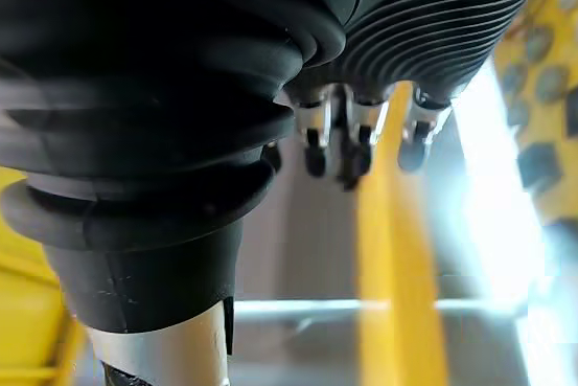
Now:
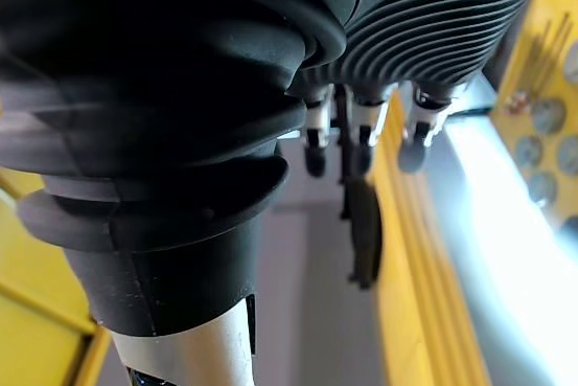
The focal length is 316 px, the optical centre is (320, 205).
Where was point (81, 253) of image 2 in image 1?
on the gripper
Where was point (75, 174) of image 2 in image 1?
on the gripper
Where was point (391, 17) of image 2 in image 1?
on the gripper
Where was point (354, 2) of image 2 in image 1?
on the gripper
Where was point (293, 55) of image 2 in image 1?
on the gripper
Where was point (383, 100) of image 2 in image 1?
on the gripper
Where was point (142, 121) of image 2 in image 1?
on the gripper
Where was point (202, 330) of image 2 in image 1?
on the gripper
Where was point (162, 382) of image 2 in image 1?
on the gripper
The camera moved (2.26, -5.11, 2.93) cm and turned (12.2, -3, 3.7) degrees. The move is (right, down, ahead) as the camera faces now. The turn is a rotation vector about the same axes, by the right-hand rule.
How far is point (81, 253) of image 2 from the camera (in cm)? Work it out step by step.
In image 1: it moves with the camera, so can't triangulate
Estimated depth: about 6.1 cm
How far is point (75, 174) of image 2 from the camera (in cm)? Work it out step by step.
In image 1: it moves with the camera, so can't triangulate
Estimated depth: about 5.2 cm
